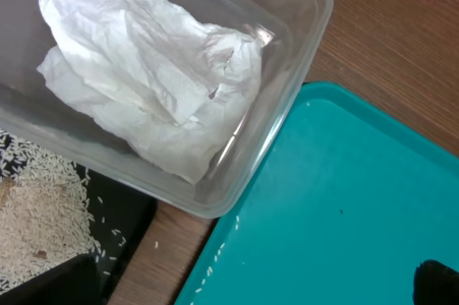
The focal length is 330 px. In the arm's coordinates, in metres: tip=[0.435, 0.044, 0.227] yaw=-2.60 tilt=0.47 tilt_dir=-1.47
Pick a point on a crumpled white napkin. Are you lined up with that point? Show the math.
Crumpled white napkin: at (151, 69)
Where the gripper would land: (215, 199)
Gap right in the picture ≈ -0.045 m
Gap up in the picture ≈ 0.095 m
Picture right, in the arm's axes = (cos(yaw), sin(yaw)) = (cos(-2.60), sin(-2.60)) = (-0.857, -0.516)
Picture up, in the arm's axes = (-sin(yaw), cos(yaw)) = (0.516, -0.857)
Move = gap right × picture right + gap up × picture up = -0.045 × (-0.857, -0.516) + 0.095 × (0.516, -0.857) = (0.088, -0.058) m
Goal = tip + move = (0.435, 0.044) + (0.088, -0.058) = (0.523, -0.014) m
Distance to move = √(0.088² + (-0.058)²) = 0.105 m
Lined up (within 0.02 m)? 0.105 ≥ 0.02, so no
